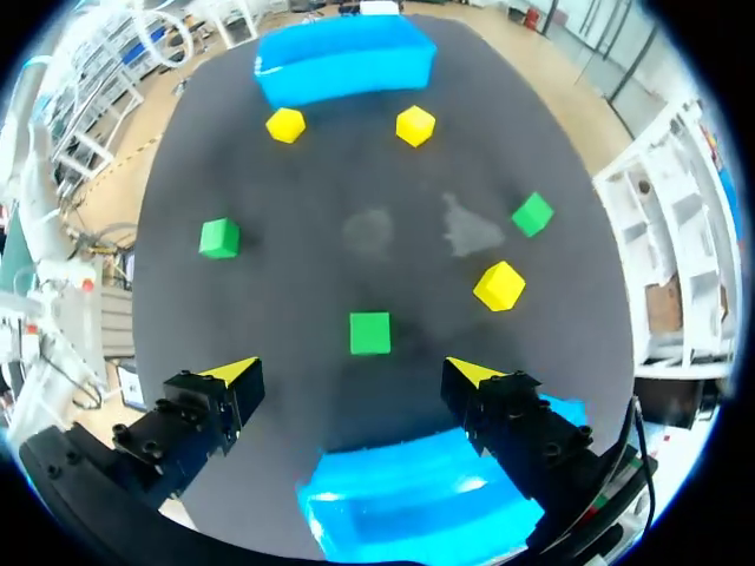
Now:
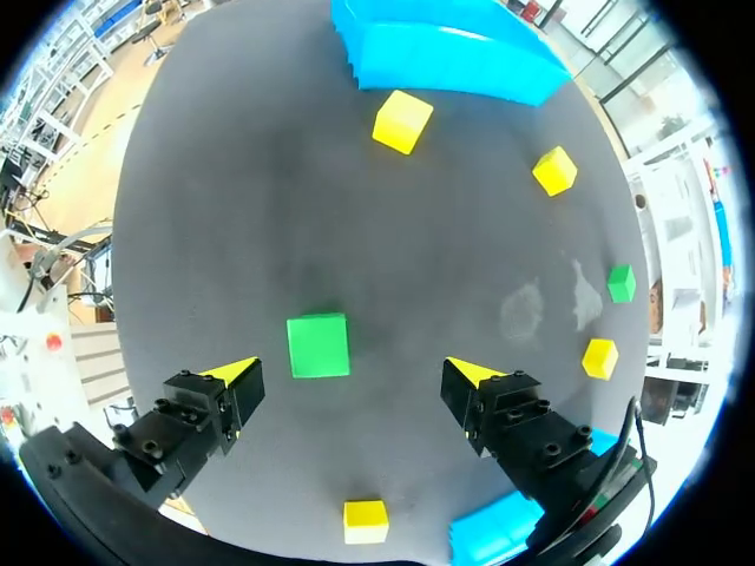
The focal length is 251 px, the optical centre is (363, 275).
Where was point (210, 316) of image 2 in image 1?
[186, 241]
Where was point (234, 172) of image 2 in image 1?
[209, 169]
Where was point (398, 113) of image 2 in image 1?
[281, 121]
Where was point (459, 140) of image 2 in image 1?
[332, 127]
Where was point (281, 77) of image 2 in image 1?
[241, 112]
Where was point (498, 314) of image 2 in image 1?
[340, 228]
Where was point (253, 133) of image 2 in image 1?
[221, 148]
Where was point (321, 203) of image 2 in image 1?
[244, 177]
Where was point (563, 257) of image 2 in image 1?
[420, 187]
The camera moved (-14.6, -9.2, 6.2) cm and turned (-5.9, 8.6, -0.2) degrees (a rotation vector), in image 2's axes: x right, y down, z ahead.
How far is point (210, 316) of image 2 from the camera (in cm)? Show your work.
In image 1: (186, 241)
Lens distortion: too large to triangulate
Depth ≈ 14.1 cm
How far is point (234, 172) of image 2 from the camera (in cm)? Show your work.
In image 1: (209, 169)
Lens distortion: too large to triangulate
Depth ≈ 15.1 cm
